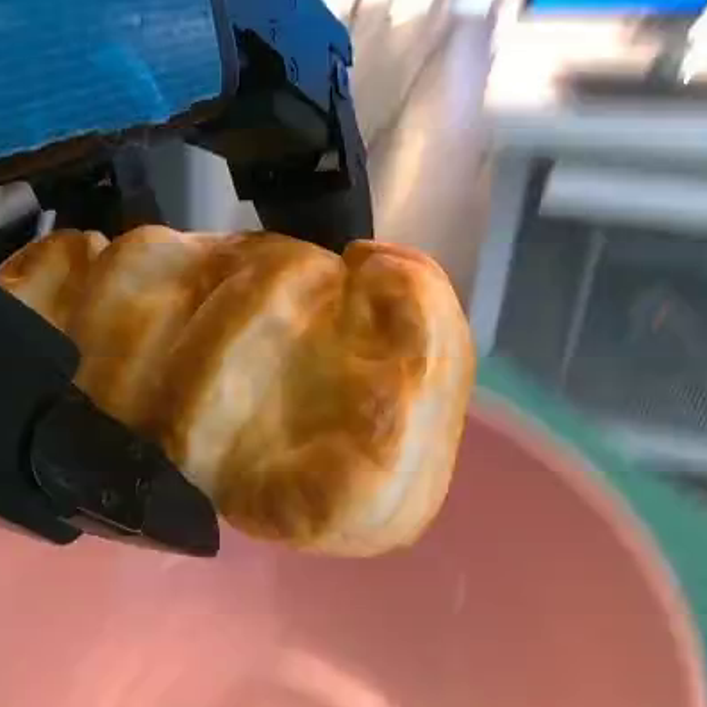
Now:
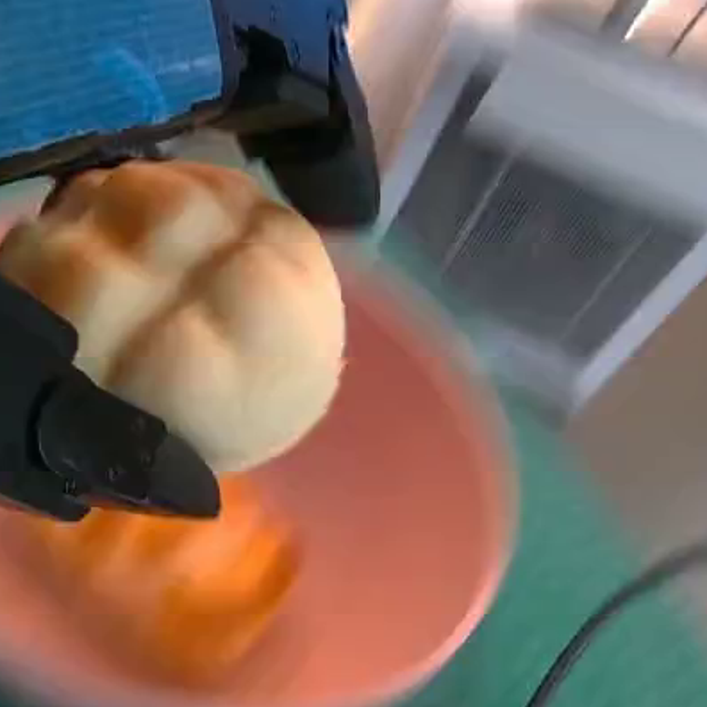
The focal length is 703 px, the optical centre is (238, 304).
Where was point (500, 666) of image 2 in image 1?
out of view
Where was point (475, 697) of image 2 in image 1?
out of view
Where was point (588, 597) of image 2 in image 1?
out of view
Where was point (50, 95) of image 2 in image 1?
on the gripper
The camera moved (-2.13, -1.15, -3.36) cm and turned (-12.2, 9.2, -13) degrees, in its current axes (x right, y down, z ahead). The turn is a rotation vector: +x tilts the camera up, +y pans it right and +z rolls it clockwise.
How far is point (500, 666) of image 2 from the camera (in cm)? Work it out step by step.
Same point in image 1: out of view, so can't triangulate
Depth by eye ≈ 27.8 cm
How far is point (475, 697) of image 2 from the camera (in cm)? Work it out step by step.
Same point in image 1: out of view, so can't triangulate
Depth by eye ≈ 26.6 cm
